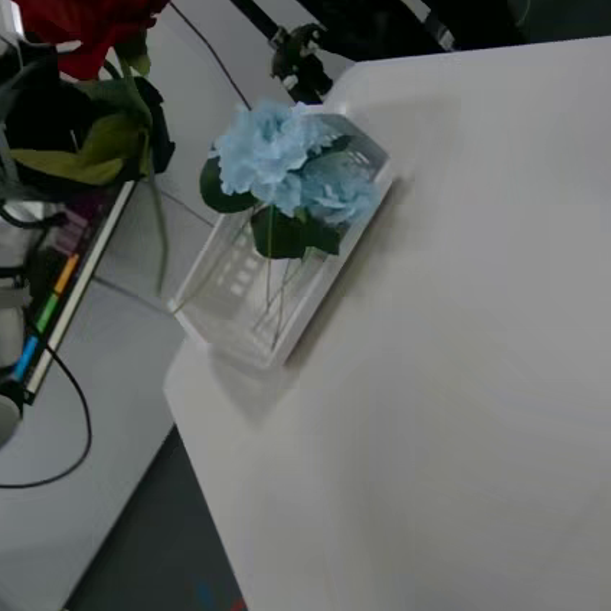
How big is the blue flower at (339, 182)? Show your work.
Physical span: about 9.0 cm
Opposite edges: (339, 153), (339, 224)
Apparent span = 224 - 153 = 71 px
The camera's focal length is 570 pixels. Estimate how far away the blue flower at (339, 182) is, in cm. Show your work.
Depth = focal length * physical span / apparent span = 570 * 9.0 / 71 = 72.3 cm
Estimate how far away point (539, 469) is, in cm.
44.3
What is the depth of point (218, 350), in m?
0.760
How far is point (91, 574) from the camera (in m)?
3.013
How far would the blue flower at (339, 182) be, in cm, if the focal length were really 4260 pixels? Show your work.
Depth = focal length * physical span / apparent span = 4260 * 9.0 / 71 = 540.0 cm
